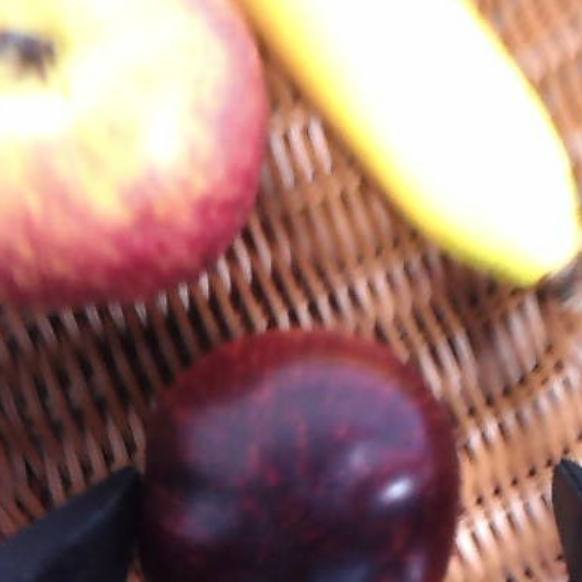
fingertip-to-round dark maroon plum distance: 2.4 cm.
Euclidean distance to the yellow banana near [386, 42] from fingertips: 8.5 cm.
